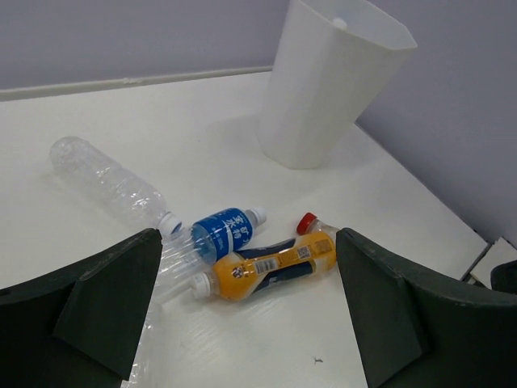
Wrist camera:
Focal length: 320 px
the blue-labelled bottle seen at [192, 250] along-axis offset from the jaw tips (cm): 14.8
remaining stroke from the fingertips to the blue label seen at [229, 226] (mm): 165
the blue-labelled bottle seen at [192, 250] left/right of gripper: left
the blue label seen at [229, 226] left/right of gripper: left
